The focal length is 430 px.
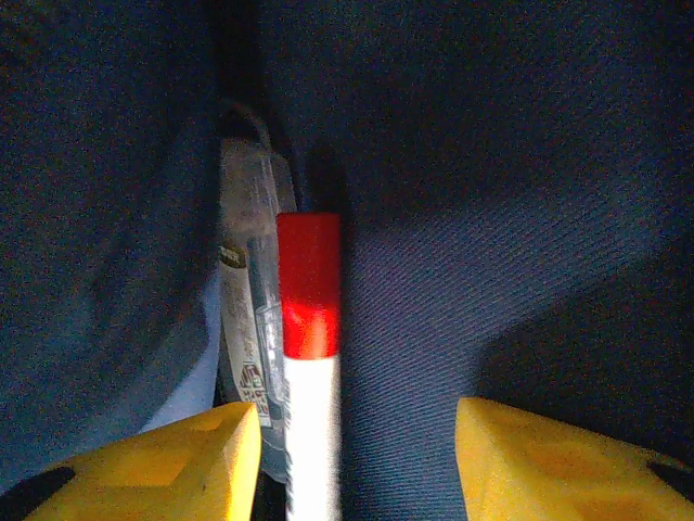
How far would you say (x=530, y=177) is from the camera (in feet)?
0.252

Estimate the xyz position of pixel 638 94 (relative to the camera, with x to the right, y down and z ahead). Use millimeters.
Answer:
(44, -26, 64)

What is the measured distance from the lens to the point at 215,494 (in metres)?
0.066

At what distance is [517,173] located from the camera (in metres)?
0.078

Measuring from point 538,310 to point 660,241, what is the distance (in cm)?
2.3

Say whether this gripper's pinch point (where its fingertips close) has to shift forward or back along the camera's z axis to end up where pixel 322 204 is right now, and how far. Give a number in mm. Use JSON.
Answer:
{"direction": "forward", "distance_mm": 23}

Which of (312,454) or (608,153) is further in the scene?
(312,454)

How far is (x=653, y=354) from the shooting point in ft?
0.229

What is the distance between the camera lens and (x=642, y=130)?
64 mm

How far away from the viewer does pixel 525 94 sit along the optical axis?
0.247ft

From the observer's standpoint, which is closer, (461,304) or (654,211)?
(654,211)

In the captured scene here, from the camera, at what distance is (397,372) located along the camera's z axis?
10.5 centimetres

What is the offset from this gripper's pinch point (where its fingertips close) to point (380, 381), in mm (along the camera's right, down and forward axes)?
(6, -5, 16)

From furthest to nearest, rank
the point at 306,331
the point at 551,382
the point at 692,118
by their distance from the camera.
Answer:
the point at 306,331 → the point at 551,382 → the point at 692,118

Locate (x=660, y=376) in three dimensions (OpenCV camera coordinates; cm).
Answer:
(5.2, 1.8, 6.9)

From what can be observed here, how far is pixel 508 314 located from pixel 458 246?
17 millimetres

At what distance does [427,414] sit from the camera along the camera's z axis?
10.0 cm

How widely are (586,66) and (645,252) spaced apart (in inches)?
1.23

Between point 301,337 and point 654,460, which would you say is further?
point 301,337

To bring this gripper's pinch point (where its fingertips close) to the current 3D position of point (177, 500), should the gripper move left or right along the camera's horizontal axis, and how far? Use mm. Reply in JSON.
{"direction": "left", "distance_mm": 25}

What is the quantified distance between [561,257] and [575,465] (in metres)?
0.034

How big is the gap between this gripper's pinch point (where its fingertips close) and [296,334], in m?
0.025

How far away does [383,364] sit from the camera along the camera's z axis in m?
0.108

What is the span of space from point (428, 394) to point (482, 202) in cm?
4.6

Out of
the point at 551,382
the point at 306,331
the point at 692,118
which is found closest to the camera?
the point at 692,118

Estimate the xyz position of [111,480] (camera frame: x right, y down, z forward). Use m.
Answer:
(-0.034, 0.031, 0.062)

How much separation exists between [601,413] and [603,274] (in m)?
0.026
